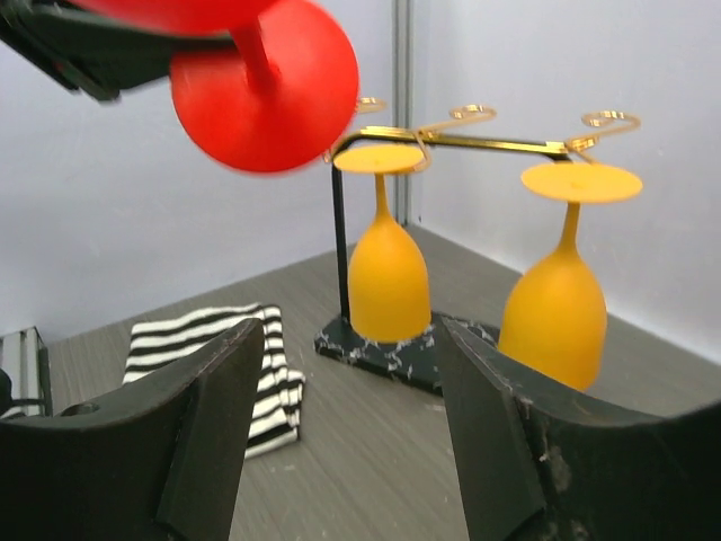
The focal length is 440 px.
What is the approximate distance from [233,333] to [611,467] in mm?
98

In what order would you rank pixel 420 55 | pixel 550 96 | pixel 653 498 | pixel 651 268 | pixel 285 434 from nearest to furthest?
pixel 653 498
pixel 285 434
pixel 651 268
pixel 550 96
pixel 420 55

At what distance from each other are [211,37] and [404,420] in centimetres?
42.5

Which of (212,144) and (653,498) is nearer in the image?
(653,498)

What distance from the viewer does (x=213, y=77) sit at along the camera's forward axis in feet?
0.556

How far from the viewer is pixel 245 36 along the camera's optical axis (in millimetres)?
139

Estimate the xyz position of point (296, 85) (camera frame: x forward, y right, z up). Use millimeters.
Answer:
(169, -22, 73)

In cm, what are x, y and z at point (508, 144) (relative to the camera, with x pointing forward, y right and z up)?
(41.9, 14.7, 12.4)

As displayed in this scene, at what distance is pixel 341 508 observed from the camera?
402 mm

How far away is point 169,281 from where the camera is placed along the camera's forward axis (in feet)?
2.545

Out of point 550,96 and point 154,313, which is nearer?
point 550,96

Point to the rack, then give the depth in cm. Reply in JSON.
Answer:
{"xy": [484, 140], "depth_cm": 43.0}

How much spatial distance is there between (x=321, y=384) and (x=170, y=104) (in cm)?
47.9

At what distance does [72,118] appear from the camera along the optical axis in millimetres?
611

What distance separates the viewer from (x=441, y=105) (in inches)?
32.69

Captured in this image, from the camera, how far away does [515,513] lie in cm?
7.9

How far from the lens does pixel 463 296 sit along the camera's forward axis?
70.3 cm

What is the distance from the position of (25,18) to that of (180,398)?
0.512ft
